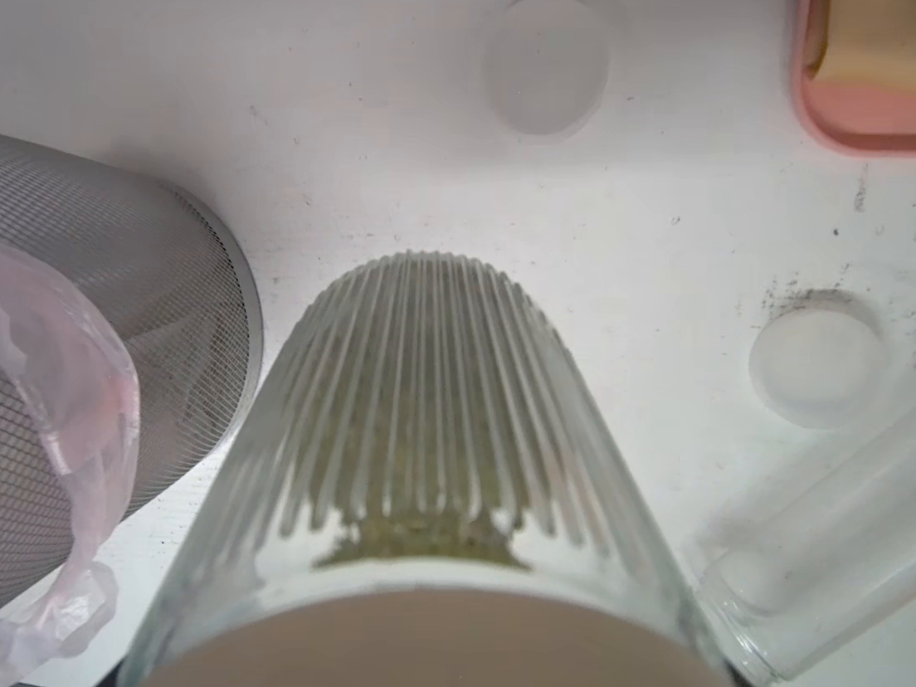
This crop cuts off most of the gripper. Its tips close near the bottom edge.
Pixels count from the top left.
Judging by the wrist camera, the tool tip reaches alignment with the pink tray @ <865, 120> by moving up.
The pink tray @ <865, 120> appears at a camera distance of 26.3 centimeters.
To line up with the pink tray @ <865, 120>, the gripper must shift right.
